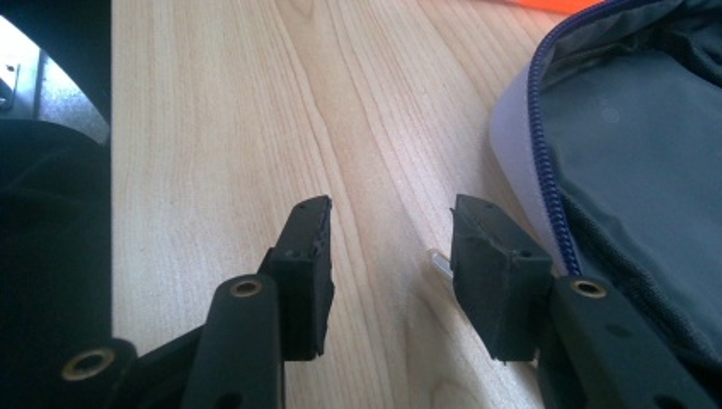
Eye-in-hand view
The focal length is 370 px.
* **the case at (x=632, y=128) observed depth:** 131 mm
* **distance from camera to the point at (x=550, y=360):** 69 mm
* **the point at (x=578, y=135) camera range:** 129 mm
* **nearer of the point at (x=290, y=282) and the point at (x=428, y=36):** the point at (x=290, y=282)
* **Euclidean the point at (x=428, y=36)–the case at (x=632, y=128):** 93 mm
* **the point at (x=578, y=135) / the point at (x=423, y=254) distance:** 69 mm
